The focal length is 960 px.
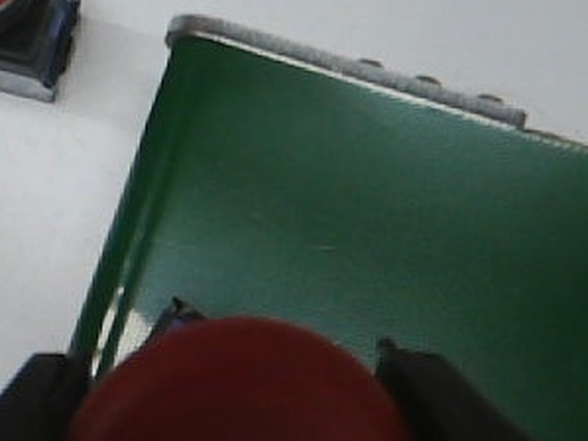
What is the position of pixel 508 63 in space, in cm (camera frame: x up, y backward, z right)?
(4.6, -29.0, 6.3)

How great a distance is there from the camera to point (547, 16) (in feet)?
0.964

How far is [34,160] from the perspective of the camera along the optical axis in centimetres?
27.2

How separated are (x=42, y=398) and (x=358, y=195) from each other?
11.4cm

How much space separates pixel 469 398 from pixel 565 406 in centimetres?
10.4

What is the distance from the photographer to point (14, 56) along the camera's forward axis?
0.240m

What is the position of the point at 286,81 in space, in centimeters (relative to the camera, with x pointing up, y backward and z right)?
(3.0, -21.1, -0.2)

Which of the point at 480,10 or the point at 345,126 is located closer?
the point at 345,126

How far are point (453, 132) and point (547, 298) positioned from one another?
40 mm

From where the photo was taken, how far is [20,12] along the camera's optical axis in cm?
23.0

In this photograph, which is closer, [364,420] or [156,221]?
[364,420]

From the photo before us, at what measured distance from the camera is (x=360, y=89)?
21.2cm

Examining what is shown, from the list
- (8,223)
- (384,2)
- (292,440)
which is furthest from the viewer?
(384,2)

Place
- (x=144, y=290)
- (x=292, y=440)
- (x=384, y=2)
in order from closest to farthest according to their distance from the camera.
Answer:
(x=292, y=440), (x=144, y=290), (x=384, y=2)

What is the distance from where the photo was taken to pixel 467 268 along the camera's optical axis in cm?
20.9

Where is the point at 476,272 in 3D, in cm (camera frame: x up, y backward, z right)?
(-1.1, -20.9, 3.9)

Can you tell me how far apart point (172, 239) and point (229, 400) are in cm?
10.6

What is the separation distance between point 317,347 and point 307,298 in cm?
9.8

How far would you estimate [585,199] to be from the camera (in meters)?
0.213

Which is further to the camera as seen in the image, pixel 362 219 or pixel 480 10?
pixel 480 10

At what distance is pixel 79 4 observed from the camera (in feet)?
0.883

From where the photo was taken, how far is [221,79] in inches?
8.25
